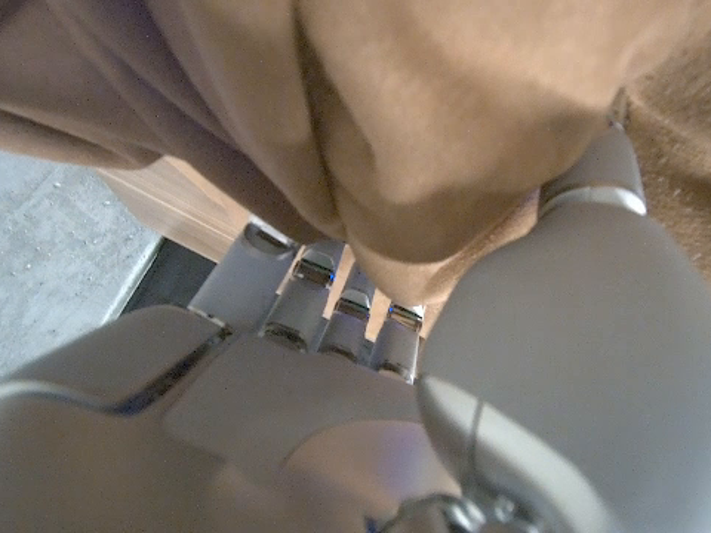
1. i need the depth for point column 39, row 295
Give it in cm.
About 47.5 cm.
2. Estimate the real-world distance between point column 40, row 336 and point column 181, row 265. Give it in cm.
About 19.6 cm.
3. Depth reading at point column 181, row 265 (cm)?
About 63.2 cm.
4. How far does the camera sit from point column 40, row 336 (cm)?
About 51.3 cm.
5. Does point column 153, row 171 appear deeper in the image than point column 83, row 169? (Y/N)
N.
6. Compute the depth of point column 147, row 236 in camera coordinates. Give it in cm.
About 60.1 cm.
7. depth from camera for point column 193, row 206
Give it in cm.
About 39.5 cm.
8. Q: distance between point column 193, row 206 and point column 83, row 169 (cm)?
About 15.7 cm.
